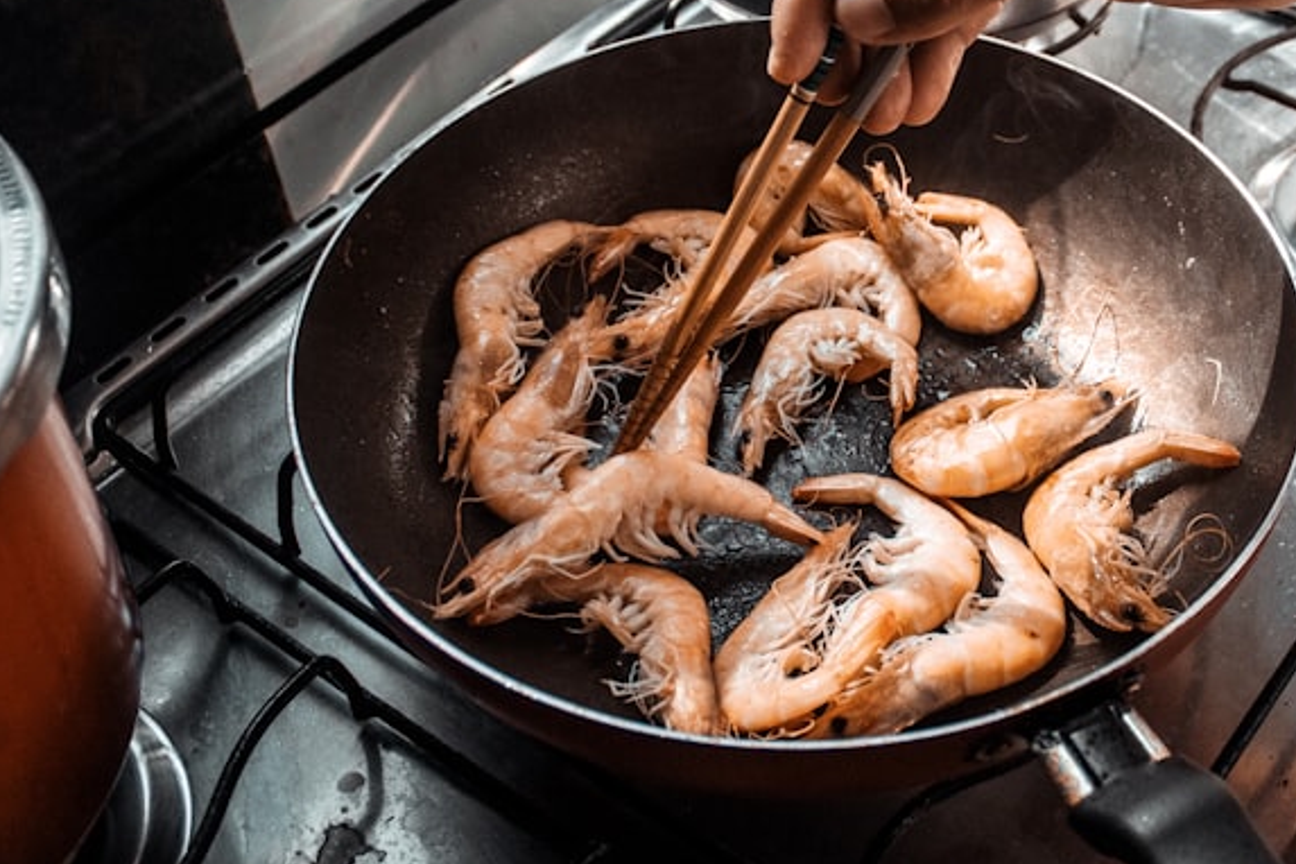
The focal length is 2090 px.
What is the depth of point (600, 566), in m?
0.575
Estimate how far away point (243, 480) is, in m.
0.624
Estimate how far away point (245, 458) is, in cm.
63.0
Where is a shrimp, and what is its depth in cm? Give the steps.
Pixel: (611, 530)
Edge pixels: (435, 607), (756, 485)
Span in the image = sqrt((756 - 435)^2 + (607 - 485)^2) = 343 px
Real span: about 9.5 cm
Depth = focal length * real span / span in the image = 2090 * 9.5 / 343 = 57.9 cm
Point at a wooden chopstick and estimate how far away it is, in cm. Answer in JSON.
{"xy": [847, 123], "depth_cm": 56.8}
